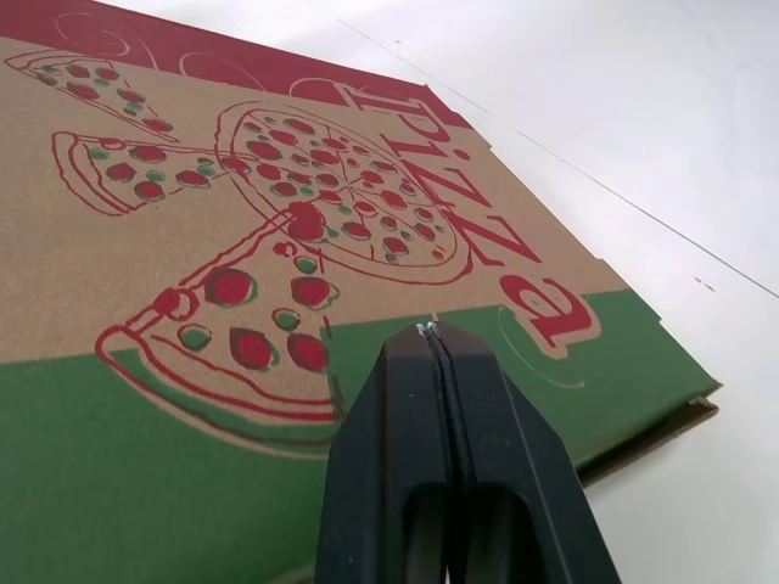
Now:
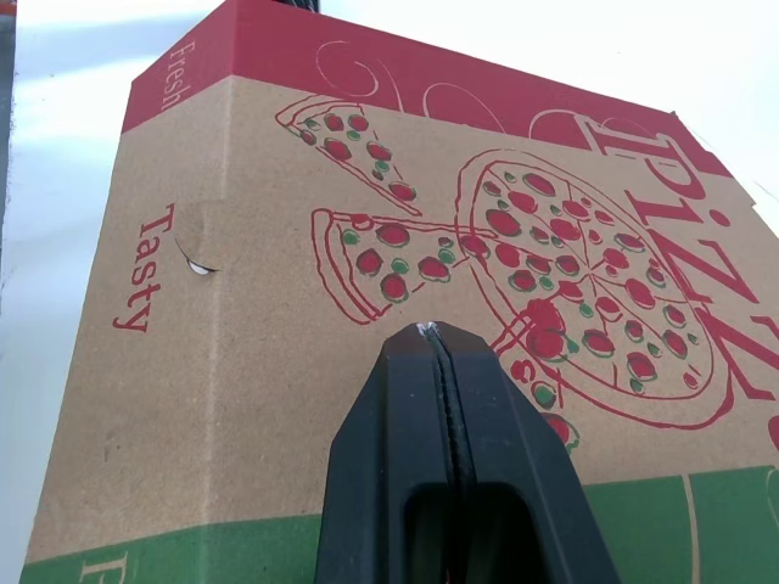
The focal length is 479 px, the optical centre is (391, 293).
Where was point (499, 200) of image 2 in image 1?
[260, 135]
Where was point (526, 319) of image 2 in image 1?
[288, 214]
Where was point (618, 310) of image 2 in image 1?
[374, 210]
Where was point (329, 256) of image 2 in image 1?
[73, 166]
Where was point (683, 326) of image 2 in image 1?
[431, 221]
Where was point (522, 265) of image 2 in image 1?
[284, 179]
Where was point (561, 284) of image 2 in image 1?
[321, 192]
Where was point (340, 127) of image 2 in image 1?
[85, 75]
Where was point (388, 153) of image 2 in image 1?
[142, 98]
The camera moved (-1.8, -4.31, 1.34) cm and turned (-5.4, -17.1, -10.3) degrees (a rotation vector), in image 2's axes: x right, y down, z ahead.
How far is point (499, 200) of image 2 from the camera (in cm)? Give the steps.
Same point in image 1: (260, 135)
Lens distortion: small
Without the rotation = (260, 135) rotated by (5.4, 17.1, 10.3) degrees = (438, 80)
Parallax in y = 80 − 200 = -120 px
Pixels from centre = 80 − 293 = -213 px
Depth = (focal length × move down − pixels from centre × move ahead) / parallax = (479 × (-4.31) − (-213) × 1.34) / (-120) = (-2064.49 − (-285.42)) / (-120) = -1779.07 / (-120) = 14.8 cm
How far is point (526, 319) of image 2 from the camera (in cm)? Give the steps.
Same point in image 1: (288, 214)
Lens distortion: small
Without the rotation = (288, 214) rotated by (5.4, 17.1, 10.3) degrees = (451, 164)
Parallax in y = 164 − 319 = -155 px
Pixels from centre = 164 − 293 = -129 px
Depth = (focal length × move down − pixels from centre × move ahead) / parallax = (479 × (-4.31) − (-129) × 1.34) / (-155) = (-2064.49 − (-172.86)) / (-155) = -1891.63 / (-155) = 12.2 cm
